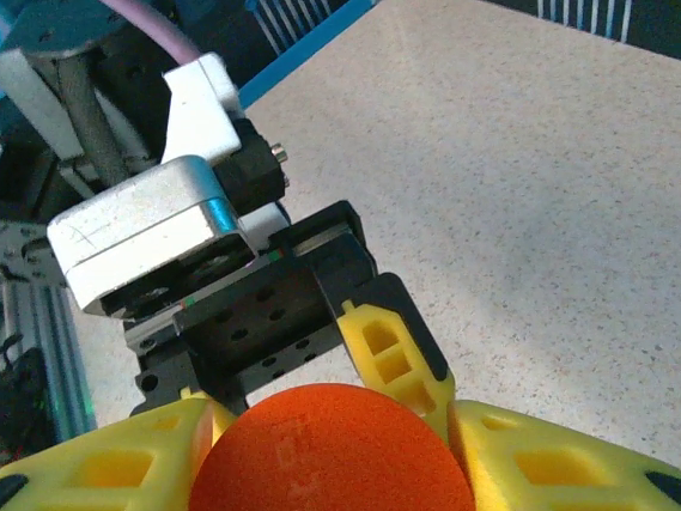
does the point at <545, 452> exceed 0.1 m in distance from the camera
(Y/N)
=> N
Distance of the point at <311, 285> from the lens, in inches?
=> It's roughly 6.8 in from the lens.
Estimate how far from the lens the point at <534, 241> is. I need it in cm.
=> It's roughly 42.5 cm from the lens.
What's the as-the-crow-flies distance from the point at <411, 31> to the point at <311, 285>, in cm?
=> 59.9 cm
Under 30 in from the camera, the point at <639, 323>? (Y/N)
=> Y
